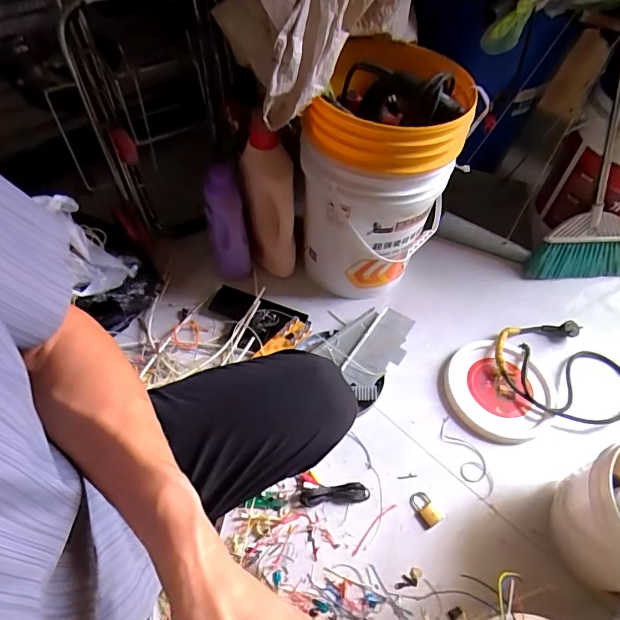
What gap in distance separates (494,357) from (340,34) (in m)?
0.703

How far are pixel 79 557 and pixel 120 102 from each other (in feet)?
2.657

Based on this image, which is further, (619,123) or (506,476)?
(619,123)

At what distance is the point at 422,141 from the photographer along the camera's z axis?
2.301 ft

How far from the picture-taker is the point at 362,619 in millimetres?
697

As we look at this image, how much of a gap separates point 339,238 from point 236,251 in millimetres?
249

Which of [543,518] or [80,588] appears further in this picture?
[543,518]

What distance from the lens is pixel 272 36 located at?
631 millimetres

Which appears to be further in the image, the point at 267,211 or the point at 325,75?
the point at 267,211

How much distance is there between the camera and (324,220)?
0.910m

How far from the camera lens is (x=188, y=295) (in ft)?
3.348

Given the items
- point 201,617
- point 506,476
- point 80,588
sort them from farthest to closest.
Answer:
point 506,476, point 80,588, point 201,617

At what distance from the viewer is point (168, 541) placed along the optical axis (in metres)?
0.278

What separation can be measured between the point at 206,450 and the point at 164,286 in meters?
0.578

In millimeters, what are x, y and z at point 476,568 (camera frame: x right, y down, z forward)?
(279, 433, 743)

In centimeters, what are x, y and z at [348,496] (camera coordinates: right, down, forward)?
(6.9, 33.5, 79.6)

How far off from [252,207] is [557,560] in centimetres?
88.1

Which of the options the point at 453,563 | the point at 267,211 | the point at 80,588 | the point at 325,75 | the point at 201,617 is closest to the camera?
the point at 201,617

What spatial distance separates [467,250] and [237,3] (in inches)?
31.43

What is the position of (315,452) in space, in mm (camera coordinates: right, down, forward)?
(6, 164, 510)

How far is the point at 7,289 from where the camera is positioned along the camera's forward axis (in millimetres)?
286

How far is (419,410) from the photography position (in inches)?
35.90

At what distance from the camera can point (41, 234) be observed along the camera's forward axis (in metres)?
0.330
